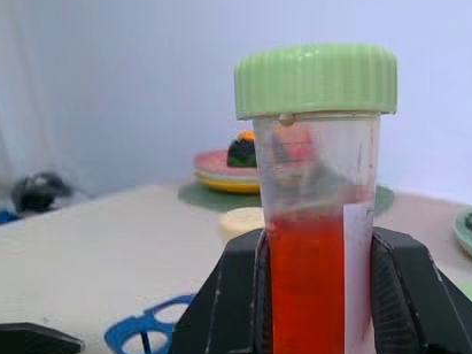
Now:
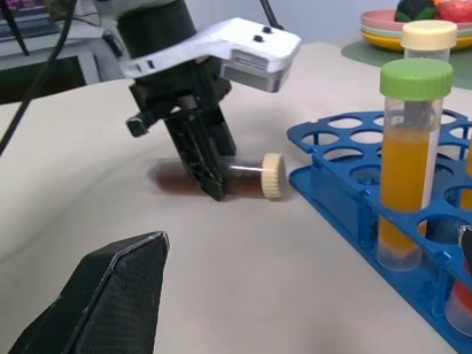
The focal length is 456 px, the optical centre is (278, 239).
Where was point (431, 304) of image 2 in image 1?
out of view
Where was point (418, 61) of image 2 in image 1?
hidden
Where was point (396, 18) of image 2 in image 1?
[229, 163]
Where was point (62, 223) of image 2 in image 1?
out of view
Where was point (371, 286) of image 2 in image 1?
out of view
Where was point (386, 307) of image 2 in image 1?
out of view
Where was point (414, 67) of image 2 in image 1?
hidden
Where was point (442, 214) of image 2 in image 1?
out of view
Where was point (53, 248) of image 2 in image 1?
out of view
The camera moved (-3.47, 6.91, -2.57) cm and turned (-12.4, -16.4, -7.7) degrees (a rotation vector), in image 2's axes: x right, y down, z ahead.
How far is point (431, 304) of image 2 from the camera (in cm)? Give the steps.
Same point in image 1: out of view, so can't triangulate
Depth ≈ 23.8 cm
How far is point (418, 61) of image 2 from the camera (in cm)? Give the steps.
Same point in image 1: hidden, so can't triangulate
Depth ≈ 22.4 cm
